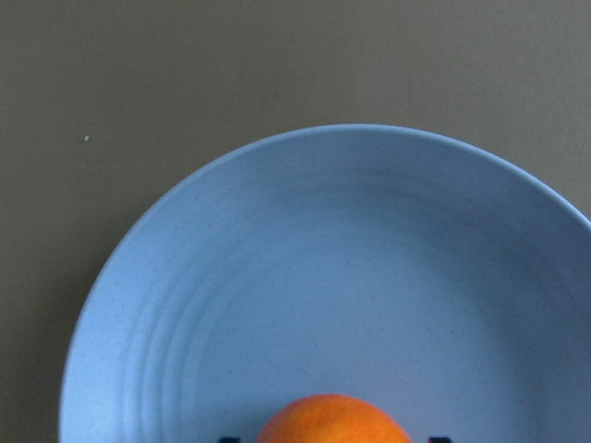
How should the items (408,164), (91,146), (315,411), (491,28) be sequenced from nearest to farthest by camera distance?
(315,411)
(408,164)
(491,28)
(91,146)

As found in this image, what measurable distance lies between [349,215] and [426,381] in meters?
0.07

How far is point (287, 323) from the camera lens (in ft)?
0.61

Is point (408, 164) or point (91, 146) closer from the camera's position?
point (408, 164)

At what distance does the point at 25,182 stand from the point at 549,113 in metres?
0.25

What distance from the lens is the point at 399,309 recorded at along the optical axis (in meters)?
0.18

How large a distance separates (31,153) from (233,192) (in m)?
0.12

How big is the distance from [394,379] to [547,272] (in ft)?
0.24

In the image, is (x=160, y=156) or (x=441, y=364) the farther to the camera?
(x=160, y=156)

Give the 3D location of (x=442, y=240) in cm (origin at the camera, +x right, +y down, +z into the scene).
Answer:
(6.2, 0.9, 18.0)

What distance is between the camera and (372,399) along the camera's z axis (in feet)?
0.58

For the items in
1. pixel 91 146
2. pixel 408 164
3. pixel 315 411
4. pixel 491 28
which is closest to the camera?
pixel 315 411

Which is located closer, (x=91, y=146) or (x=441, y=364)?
(x=441, y=364)

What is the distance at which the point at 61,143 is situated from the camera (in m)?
0.21

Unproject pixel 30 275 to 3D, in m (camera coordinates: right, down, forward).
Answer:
(-0.132, 0.027, 0.210)

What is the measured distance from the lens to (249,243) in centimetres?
18.6

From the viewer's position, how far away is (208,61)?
0.21 m

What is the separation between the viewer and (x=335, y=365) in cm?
18.1

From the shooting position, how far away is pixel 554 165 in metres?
0.18

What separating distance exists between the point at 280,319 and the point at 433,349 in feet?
0.21

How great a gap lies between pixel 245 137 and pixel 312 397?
11.8 centimetres

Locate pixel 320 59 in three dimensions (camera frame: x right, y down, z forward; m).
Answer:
(0.011, -0.076, 0.201)

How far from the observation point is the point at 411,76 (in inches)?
7.66
